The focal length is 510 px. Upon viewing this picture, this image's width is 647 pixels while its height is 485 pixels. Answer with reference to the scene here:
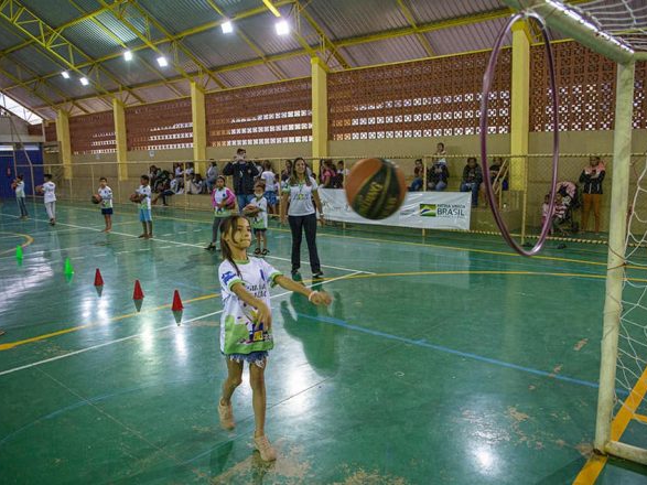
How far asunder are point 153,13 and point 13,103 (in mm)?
20290

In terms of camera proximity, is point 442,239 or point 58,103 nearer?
point 442,239

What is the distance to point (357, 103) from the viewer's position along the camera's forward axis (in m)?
20.2

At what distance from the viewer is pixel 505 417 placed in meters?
4.27

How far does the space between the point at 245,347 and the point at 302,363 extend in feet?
6.22

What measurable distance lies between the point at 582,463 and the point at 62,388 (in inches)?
186

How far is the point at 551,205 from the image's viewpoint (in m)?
3.90

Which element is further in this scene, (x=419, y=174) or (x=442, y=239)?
(x=419, y=174)

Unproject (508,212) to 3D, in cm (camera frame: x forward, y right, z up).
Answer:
(1473, 545, 89)

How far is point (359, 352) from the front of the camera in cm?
584

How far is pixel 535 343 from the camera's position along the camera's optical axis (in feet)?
19.6

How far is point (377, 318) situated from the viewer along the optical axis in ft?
23.3

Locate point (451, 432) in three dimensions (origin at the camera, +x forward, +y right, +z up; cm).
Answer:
(406, 103, -154)

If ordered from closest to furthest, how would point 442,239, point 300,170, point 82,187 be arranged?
point 300,170 < point 442,239 < point 82,187

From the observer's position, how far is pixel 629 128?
11.7 feet

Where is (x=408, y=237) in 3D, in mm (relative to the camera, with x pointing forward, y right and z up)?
(14718, 2486, 145)

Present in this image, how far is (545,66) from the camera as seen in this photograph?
15.8m

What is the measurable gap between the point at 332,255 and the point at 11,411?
8.05m

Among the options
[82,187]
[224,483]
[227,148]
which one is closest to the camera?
[224,483]

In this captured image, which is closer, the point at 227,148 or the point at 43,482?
the point at 43,482

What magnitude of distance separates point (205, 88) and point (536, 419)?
81.5ft

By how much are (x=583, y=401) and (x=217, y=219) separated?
9.87 m

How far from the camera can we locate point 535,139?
16022mm
